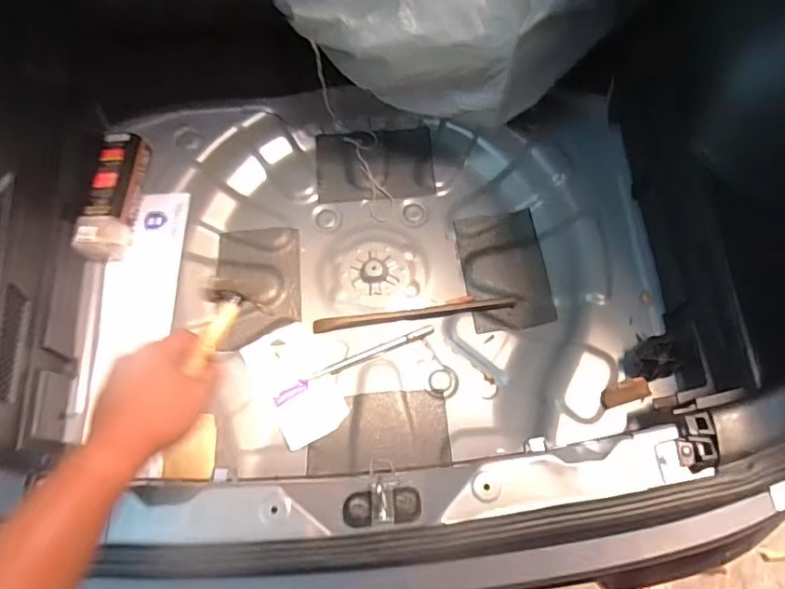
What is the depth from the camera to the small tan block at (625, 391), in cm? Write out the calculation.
Opposite edges: (600, 399), (649, 386)
Physical size parallel to the image plane ~ 8.0 cm
Apparent size = sqrt((649 - 600)**2 + (399 - 386)**2) = 51 px
Focal length ~ 540 px
Depth = focal length * physical size / apparent size = 540 * 8.0 / 51 = 84.7 cm
